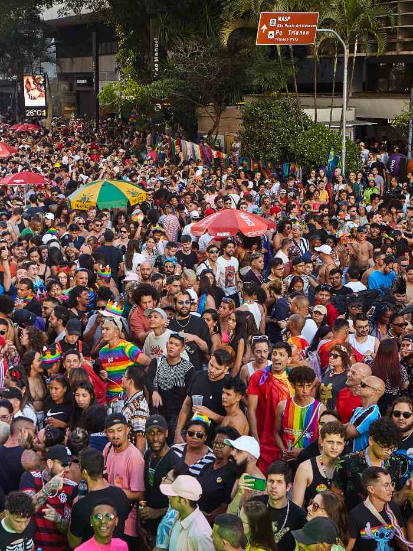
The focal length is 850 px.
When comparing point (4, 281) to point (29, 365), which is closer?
point (29, 365)

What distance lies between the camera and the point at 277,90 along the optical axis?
28.4 metres

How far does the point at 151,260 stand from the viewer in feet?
39.1

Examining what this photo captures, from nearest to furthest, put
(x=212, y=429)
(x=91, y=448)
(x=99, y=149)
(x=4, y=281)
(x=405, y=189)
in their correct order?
(x=91, y=448), (x=212, y=429), (x=4, y=281), (x=405, y=189), (x=99, y=149)

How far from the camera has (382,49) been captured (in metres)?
27.5

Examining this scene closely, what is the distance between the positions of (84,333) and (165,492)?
4.18 m

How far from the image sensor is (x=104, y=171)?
21.8 metres

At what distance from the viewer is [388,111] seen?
3095cm

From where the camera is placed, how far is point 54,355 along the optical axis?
8.10 meters

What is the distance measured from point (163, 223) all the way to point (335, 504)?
31.5 ft

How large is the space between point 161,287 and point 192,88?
71.5 ft

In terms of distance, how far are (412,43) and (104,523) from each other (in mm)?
27952

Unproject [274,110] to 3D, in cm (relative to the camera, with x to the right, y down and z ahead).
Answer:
(206, -502, 2591)

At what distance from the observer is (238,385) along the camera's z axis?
6762 mm

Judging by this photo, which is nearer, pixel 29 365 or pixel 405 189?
pixel 29 365

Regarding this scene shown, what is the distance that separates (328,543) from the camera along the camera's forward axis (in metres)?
4.53

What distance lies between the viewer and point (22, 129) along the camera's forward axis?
39844mm

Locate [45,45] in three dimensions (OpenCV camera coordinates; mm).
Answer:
(-10737, -15271, 56562)

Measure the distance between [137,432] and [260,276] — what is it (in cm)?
481

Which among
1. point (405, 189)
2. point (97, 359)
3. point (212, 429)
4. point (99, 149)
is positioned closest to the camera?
point (212, 429)

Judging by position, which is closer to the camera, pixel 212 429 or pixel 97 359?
pixel 212 429

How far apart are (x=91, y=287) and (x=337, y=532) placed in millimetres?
6431

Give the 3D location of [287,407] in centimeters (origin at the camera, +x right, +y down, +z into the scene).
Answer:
(63, 103, 663)
